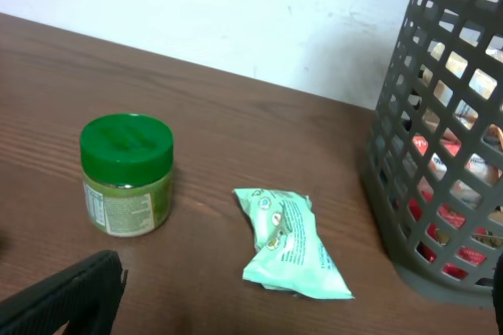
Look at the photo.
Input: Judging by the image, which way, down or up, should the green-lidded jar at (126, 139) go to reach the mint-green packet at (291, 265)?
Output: Down.
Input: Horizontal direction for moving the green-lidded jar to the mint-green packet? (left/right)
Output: Right.
